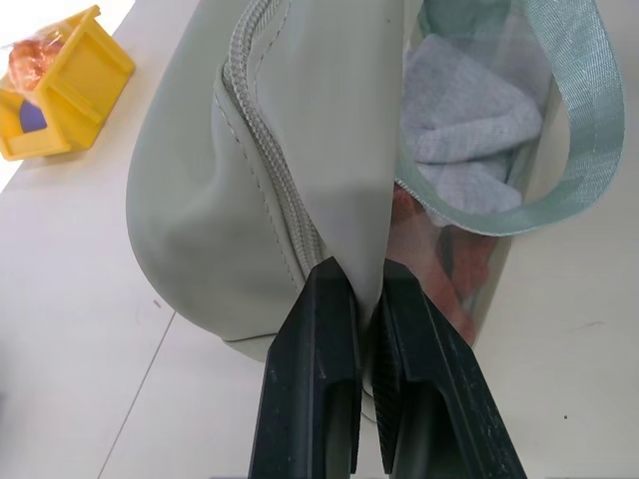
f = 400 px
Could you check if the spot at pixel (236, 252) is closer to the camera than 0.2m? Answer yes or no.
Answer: Yes
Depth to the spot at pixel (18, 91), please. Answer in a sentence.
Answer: The range from the camera to the spot at pixel (18, 91) is 0.437m.
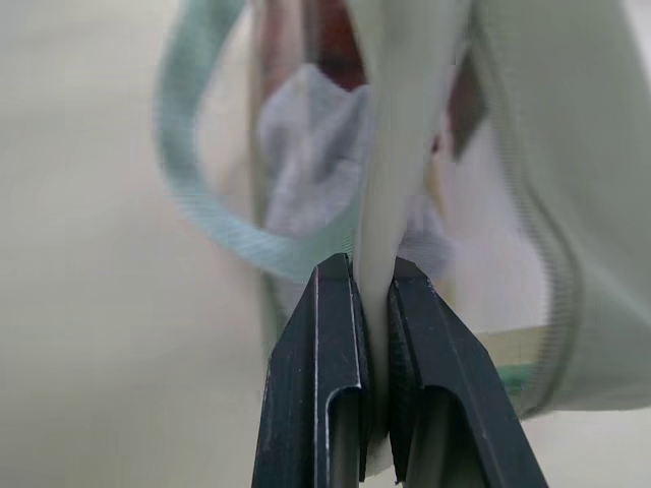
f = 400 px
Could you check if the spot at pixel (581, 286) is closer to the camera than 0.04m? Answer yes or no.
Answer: No
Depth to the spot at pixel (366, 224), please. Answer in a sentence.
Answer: The range from the camera to the spot at pixel (366, 224) is 0.075m.
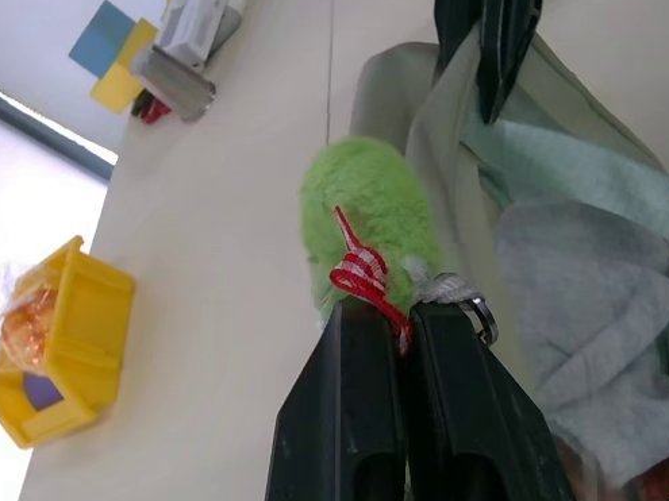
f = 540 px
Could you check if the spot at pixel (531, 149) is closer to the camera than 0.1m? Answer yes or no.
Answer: No
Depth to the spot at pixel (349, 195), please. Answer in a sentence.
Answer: The range from the camera to the spot at pixel (349, 195) is 0.095m.
